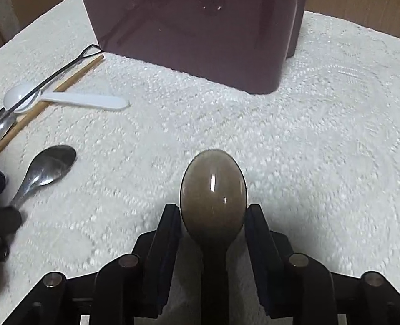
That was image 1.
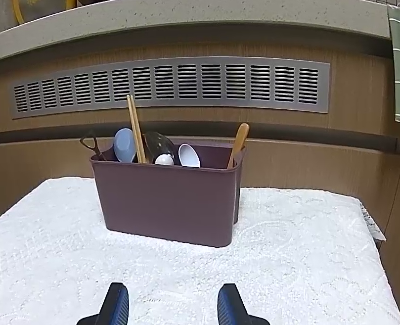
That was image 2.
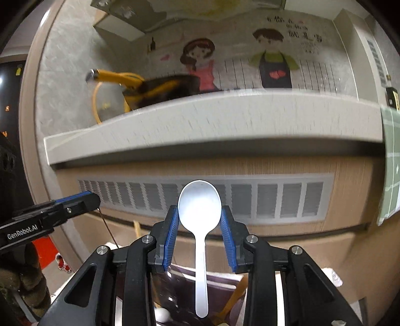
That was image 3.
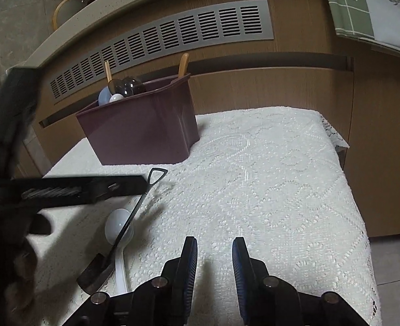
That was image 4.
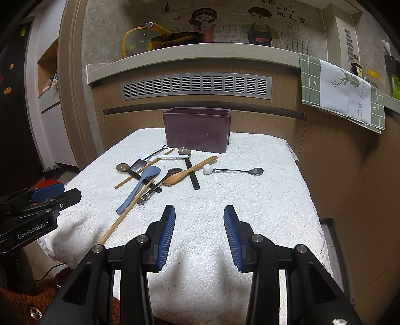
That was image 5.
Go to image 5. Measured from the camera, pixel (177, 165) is 37 cm away.
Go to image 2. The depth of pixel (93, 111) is 51 cm.
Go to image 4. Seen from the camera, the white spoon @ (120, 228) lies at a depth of 19 cm.
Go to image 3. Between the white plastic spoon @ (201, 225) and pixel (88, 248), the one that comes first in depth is the white plastic spoon @ (201, 225).
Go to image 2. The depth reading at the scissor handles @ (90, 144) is 54 cm.
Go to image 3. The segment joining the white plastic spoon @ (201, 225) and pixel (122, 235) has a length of 34 cm.
